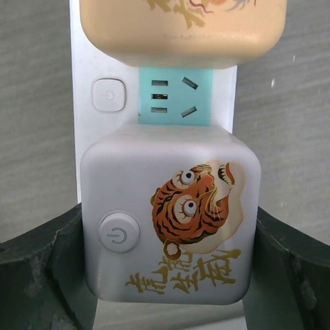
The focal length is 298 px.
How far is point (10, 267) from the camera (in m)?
0.059
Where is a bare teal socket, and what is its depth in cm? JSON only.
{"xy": [175, 93], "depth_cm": 13.0}
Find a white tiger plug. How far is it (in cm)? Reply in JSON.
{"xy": [168, 206], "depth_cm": 9.2}
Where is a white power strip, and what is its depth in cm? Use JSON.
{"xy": [83, 117], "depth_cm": 14.0}
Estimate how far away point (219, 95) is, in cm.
13.7
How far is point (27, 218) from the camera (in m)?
0.184
